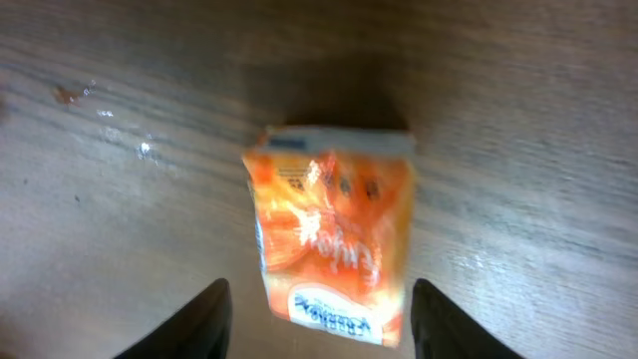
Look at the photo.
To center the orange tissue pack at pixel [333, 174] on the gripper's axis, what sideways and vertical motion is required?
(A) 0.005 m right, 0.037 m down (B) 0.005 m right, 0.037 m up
B
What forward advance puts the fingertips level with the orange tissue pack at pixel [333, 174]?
0.006 m.
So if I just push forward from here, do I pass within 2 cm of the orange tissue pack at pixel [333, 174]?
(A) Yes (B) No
B
